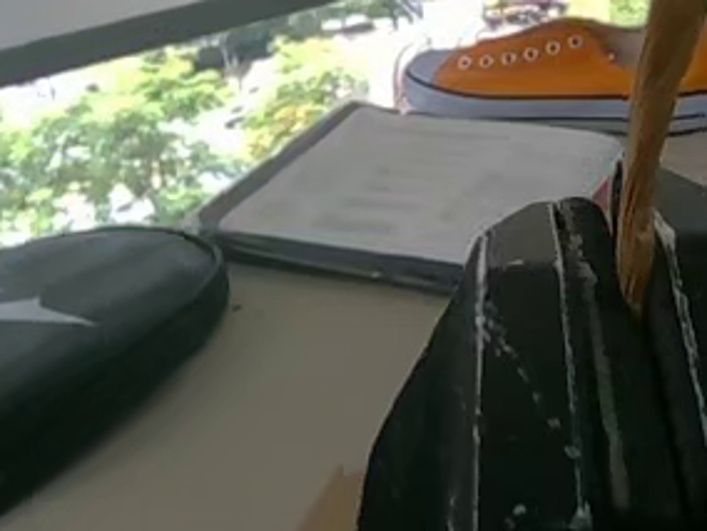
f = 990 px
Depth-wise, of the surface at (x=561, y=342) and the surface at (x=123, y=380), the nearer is the surface at (x=561, y=342).
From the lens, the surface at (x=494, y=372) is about 0.06 metres away.
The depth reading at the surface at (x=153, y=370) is 0.49 metres.
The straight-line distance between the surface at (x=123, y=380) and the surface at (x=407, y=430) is 0.43 metres.
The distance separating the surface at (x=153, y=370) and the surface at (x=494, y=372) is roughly 0.44 metres.
